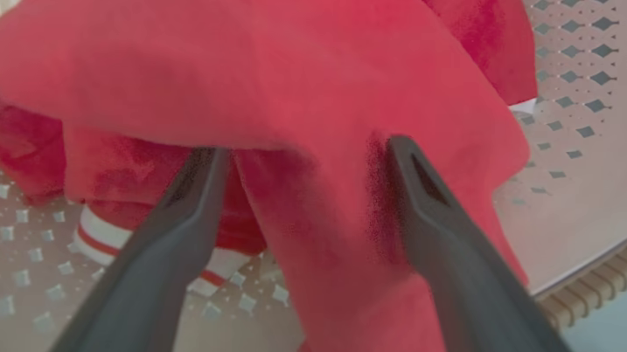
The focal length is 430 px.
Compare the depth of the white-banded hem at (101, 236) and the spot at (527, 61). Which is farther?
the spot at (527, 61)

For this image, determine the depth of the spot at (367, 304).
about 103 millimeters

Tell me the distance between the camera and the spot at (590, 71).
about 195 millimeters

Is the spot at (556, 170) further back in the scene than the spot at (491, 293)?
yes

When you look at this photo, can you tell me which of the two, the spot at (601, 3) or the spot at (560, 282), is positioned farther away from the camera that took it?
the spot at (601, 3)

